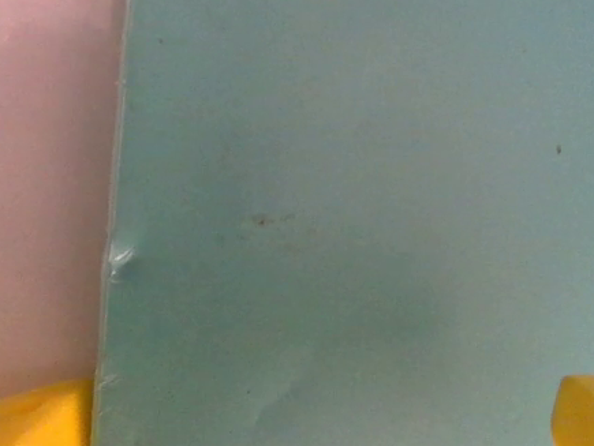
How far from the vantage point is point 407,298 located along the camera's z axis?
121 millimetres

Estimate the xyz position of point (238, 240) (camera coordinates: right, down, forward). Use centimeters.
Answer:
(-1.1, 0.3, 10.4)

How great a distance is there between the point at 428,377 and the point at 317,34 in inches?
3.21

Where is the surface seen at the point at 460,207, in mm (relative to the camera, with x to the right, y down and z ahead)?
(38, -3, 122)

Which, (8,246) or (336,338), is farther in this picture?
(336,338)

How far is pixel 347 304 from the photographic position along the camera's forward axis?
0.115 m

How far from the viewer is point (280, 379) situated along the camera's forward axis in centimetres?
11.2

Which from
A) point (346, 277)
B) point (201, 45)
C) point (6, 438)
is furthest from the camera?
point (346, 277)

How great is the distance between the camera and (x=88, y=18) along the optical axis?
8.6 cm

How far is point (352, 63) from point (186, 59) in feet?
0.107

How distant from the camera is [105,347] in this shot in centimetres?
9.8

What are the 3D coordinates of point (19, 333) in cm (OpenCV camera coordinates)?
(-4.7, 1.9, 9.3)

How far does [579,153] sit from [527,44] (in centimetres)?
3.3

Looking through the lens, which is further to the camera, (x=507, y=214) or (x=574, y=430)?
(x=507, y=214)

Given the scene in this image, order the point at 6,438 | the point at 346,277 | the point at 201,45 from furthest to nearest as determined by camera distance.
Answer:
the point at 346,277 > the point at 201,45 > the point at 6,438

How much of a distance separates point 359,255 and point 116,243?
4.9 centimetres

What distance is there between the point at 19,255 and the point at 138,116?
30 mm

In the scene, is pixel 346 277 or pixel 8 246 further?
pixel 346 277

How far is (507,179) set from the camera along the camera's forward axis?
0.126 m

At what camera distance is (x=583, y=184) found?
0.135m

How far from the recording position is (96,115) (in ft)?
0.294

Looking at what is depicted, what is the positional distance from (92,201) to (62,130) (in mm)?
13

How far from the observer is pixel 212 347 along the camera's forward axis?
10.5 centimetres
